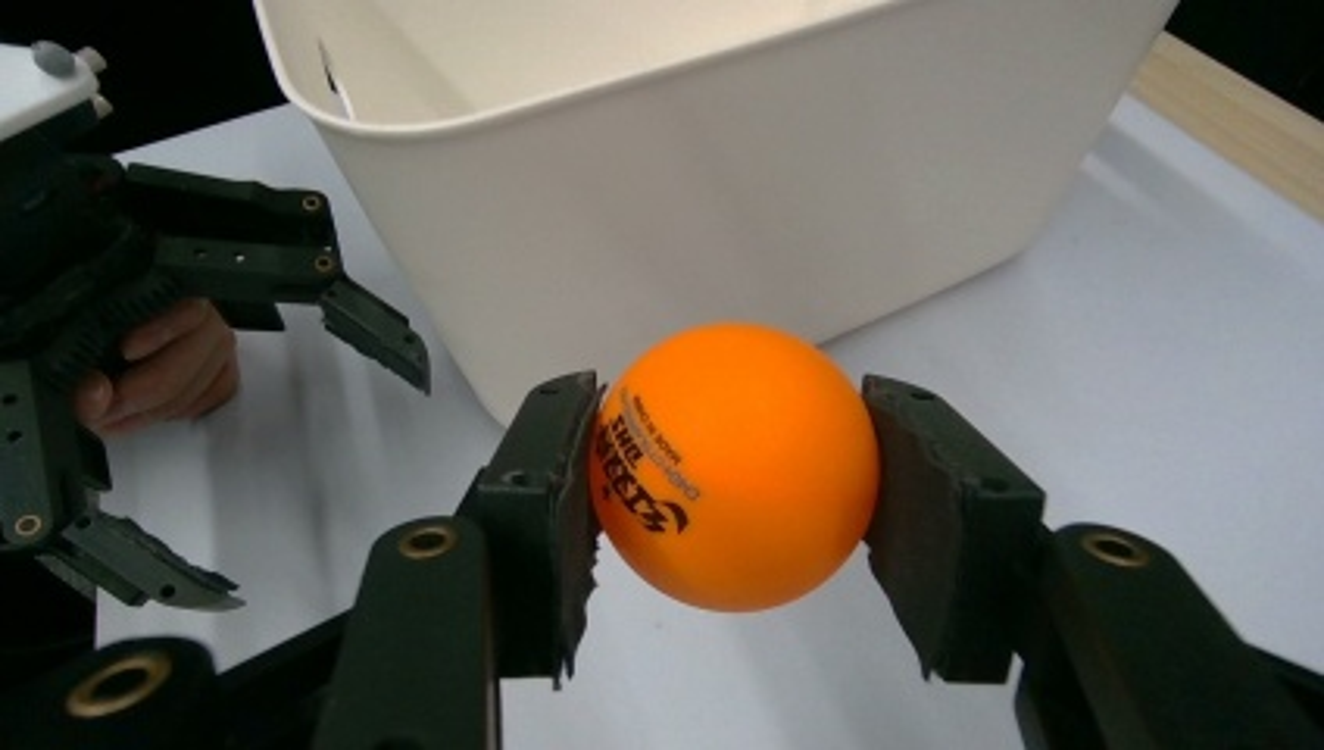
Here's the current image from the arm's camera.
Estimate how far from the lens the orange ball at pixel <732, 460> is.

7 cm from the camera.

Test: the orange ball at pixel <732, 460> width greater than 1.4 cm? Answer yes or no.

Yes.

